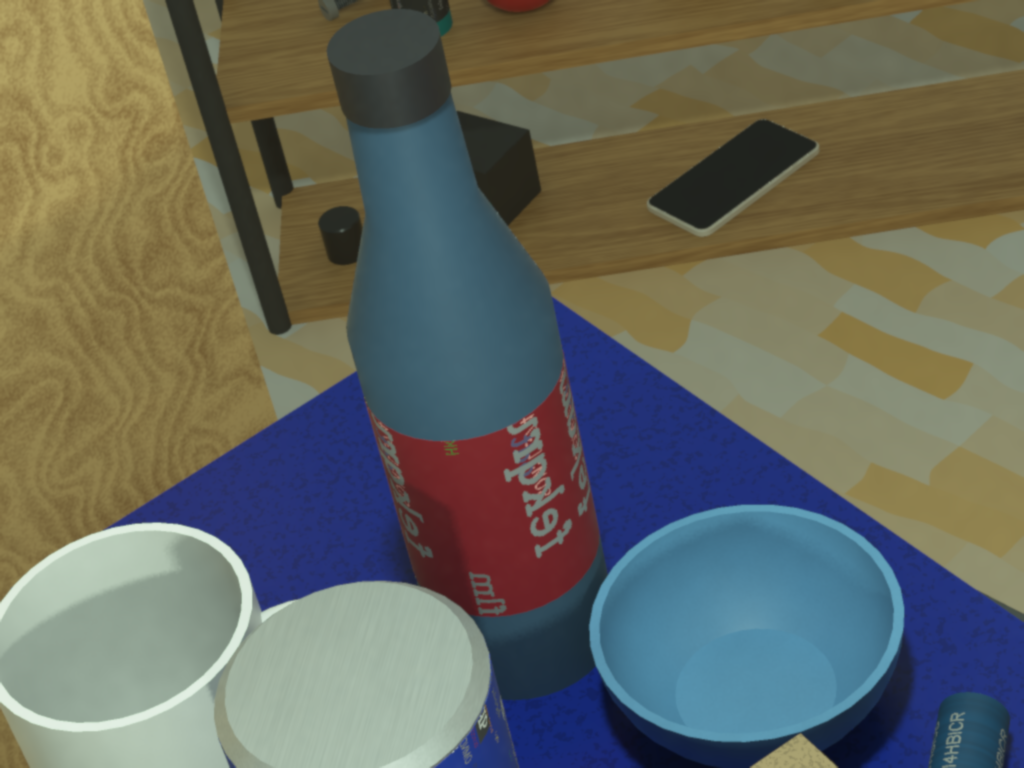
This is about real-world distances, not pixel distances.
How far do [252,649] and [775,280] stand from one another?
1.41 m

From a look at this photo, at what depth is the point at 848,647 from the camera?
0.70m

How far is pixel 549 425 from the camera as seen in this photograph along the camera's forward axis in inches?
25.84

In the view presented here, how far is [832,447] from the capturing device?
1809mm

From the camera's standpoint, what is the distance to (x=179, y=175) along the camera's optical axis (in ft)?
3.18

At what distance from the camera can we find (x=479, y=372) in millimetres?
629

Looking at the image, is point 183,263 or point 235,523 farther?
point 183,263

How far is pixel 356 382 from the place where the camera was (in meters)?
0.85

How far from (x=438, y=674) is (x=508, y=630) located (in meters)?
0.11

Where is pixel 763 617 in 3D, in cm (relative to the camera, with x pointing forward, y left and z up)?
(72.0, -8.0, -7.4)

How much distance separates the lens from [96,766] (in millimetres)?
634

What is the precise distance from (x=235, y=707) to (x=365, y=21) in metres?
0.18

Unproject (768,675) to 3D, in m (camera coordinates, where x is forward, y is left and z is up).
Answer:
(0.705, -0.080, -0.091)

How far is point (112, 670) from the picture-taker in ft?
2.34

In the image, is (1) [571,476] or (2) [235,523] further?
(2) [235,523]

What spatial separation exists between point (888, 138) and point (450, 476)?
1.48 metres

